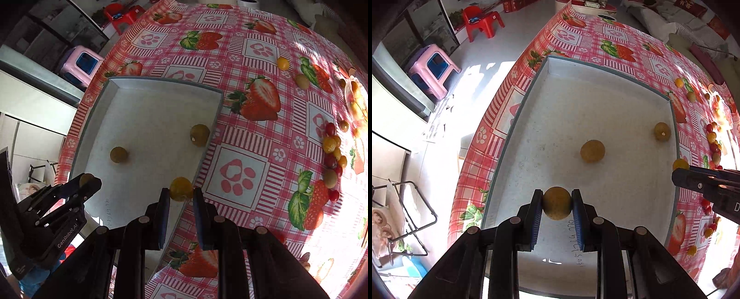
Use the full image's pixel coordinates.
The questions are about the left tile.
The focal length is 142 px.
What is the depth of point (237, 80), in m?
0.181
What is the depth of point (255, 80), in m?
0.172
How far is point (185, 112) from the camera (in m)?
0.191
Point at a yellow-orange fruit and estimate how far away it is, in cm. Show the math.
Position in the image: (181, 188)
Endpoints: (181, 176), (181, 202)
Span in pixels = 202 − 176 = 26 px
True span ≈ 2.1 cm
Distance from the camera = focal length × true span ÷ span in pixels = 142 × 2.1 ÷ 26 = 11.5 cm
